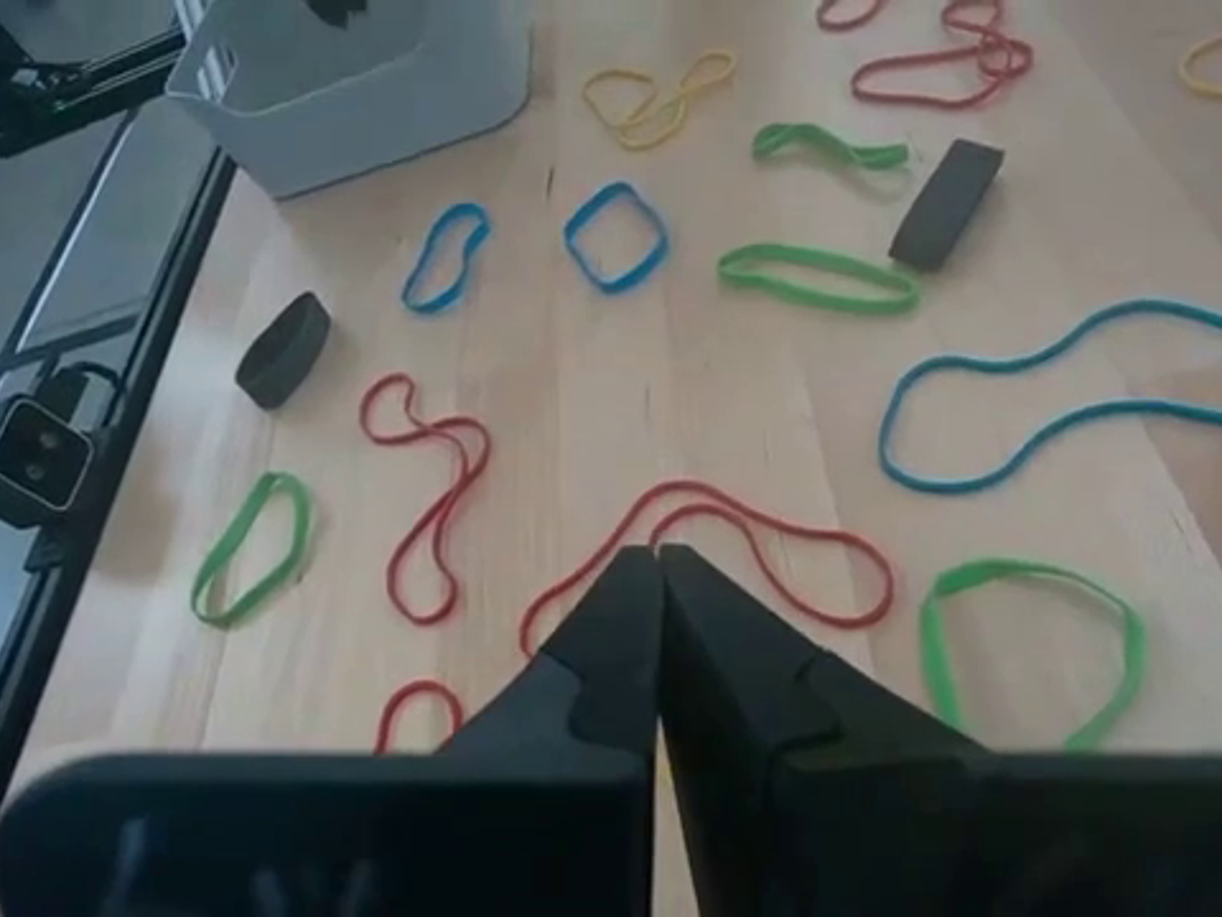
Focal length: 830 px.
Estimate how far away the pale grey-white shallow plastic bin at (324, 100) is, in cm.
45.7
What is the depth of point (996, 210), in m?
0.313
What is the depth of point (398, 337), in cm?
39.4
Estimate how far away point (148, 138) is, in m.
2.926
